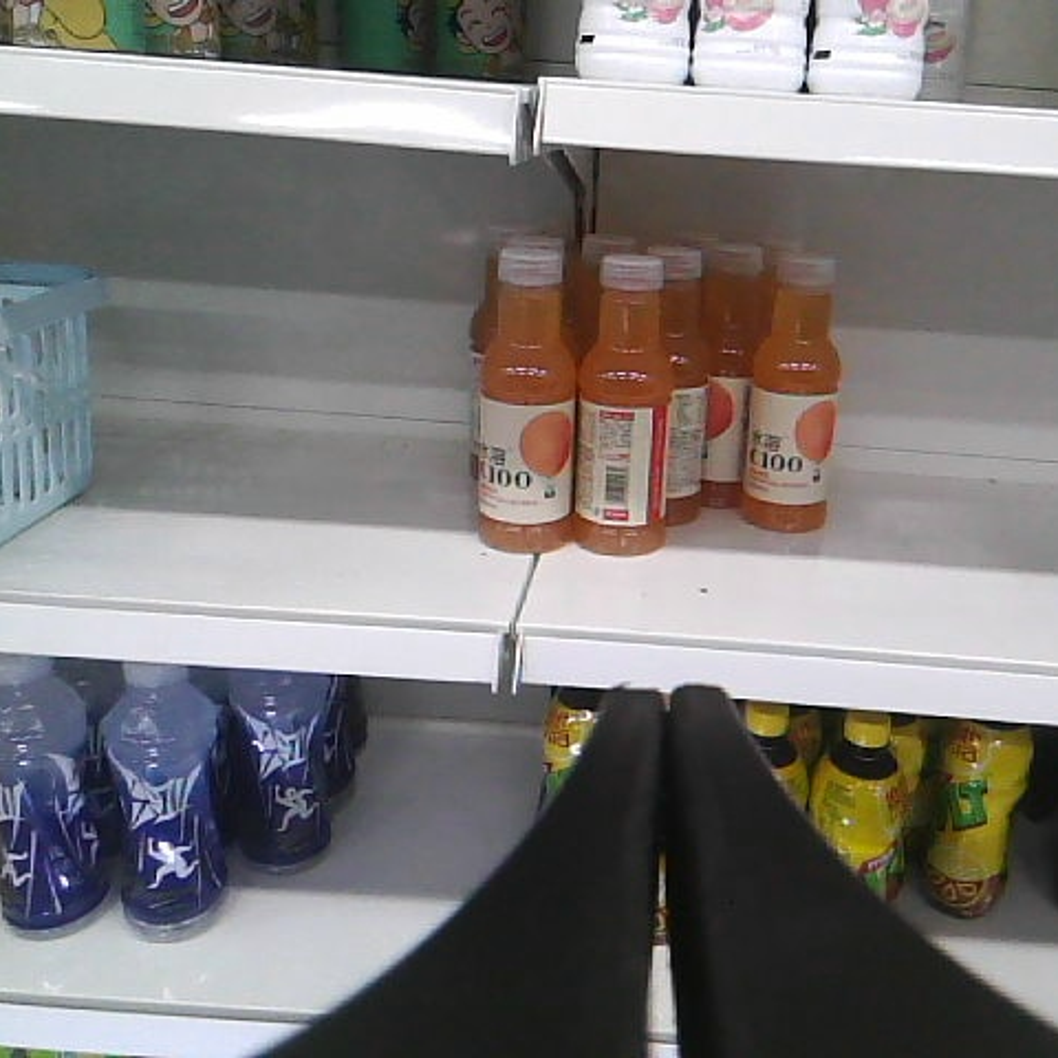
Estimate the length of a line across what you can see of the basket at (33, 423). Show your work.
Physical size: about 18.1 cm
Opposite edges: (33, 265), (33, 523)
Size in the image = 523 - 265 = 258 px
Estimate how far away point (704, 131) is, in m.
0.52
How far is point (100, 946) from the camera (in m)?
0.77
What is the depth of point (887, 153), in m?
0.52
